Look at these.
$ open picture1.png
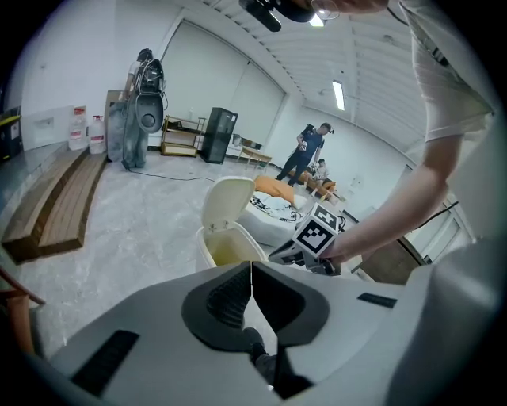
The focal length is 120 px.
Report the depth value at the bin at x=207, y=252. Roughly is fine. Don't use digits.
thirty-seven centimetres
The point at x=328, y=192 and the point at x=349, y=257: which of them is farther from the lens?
the point at x=328, y=192
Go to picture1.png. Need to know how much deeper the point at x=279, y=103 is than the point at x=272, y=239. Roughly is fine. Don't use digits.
two hundred seventeen centimetres
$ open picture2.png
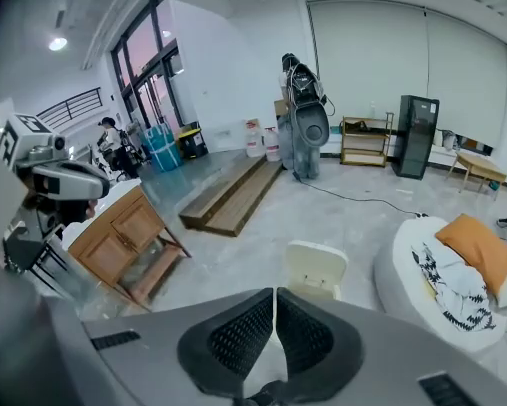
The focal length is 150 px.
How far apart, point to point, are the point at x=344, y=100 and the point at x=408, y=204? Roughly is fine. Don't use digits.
one hundred seventy-six centimetres
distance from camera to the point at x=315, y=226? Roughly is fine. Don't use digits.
one hundred twenty centimetres
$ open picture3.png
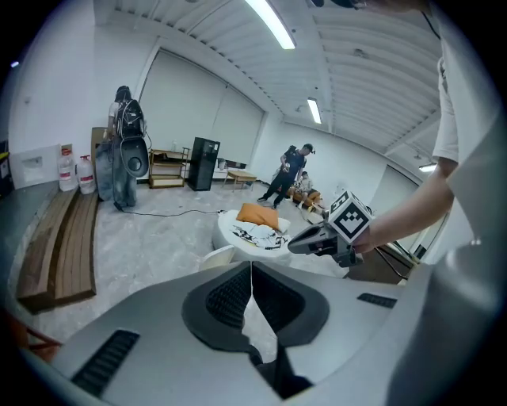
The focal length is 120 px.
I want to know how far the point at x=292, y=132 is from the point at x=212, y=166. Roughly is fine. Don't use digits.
three hundred fifty-four centimetres
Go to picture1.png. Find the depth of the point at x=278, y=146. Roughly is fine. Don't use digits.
four hundred eighteen centimetres
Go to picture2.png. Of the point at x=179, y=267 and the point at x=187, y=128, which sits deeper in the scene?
the point at x=187, y=128
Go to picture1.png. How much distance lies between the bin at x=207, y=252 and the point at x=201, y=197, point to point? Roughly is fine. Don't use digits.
ninety-nine centimetres
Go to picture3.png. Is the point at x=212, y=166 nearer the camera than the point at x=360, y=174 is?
yes
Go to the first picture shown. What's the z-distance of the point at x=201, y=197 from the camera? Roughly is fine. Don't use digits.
one hundred twenty-five centimetres
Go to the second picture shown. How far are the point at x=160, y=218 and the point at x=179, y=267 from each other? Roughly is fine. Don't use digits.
fifty centimetres
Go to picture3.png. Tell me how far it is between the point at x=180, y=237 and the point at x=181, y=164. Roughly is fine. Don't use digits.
one hundred sixty centimetres
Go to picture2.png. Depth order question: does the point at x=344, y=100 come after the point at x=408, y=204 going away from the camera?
yes
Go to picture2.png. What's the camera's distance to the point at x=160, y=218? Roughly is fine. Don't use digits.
one hundred one centimetres
